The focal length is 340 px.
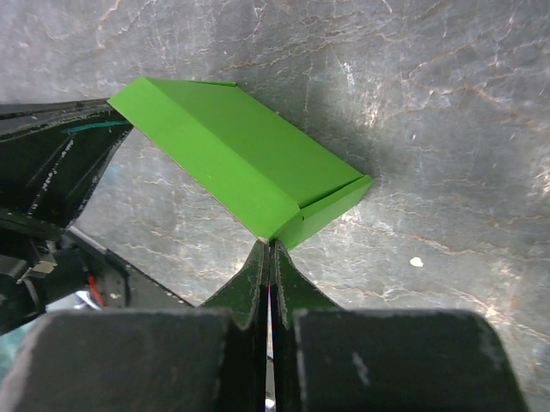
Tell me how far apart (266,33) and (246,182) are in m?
0.13

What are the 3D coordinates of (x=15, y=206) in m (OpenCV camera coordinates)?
(-0.129, 0.000, 0.165)

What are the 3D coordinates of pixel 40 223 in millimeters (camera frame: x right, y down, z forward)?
(-121, 9, 173)

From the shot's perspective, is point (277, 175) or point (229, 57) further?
point (229, 57)

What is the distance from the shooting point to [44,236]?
17.8 centimetres

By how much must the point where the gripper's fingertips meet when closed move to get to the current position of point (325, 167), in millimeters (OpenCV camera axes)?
(32, -40, 43)

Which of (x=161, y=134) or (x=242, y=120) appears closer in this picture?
(x=161, y=134)

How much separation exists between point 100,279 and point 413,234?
403 mm

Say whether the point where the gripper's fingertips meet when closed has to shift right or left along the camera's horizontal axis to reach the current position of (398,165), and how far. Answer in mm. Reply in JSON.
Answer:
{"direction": "right", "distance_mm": 77}

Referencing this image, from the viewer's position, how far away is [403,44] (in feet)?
0.59

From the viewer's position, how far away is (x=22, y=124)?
0.515 feet

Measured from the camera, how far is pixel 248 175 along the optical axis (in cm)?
15.4

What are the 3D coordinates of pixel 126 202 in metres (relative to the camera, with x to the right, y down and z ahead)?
(-0.166, -0.005, 0.378)

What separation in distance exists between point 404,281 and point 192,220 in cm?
19.7

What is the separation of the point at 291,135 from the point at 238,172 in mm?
71

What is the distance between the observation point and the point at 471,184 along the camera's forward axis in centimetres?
18.1

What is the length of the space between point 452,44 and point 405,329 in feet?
0.60

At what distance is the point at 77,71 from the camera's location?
1.194ft

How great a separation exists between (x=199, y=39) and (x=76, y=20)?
17.6 centimetres

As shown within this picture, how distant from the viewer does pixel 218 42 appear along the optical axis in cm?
24.9

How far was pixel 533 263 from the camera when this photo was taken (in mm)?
175

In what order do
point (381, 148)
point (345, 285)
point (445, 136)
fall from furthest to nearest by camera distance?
1. point (345, 285)
2. point (381, 148)
3. point (445, 136)

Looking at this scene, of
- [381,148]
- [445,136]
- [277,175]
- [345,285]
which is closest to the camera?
[277,175]

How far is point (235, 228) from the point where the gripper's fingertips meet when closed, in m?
0.15

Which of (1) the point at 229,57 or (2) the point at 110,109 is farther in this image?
(1) the point at 229,57

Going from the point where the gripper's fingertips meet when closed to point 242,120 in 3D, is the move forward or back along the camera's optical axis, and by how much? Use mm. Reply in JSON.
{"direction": "forward", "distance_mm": 49}

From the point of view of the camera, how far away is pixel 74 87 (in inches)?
14.76
